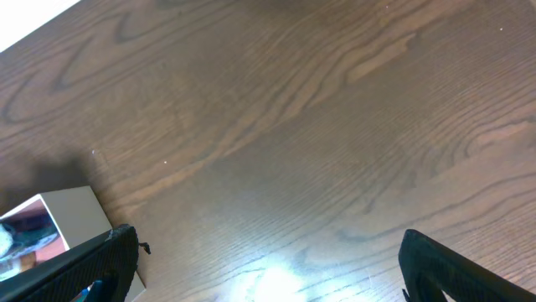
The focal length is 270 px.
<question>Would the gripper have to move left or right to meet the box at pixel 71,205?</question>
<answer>Pretty sure it's left.</answer>
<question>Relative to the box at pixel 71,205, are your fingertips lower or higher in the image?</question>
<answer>The fingertips are lower in the image.</answer>
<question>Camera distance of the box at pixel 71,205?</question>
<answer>0.384 meters.</answer>
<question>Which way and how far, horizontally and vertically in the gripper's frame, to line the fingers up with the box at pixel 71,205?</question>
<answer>You'd move 0.278 meters left and 0.160 meters down.</answer>
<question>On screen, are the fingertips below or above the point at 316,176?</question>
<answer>The fingertips appear below the point at 316,176 in the frame.</answer>
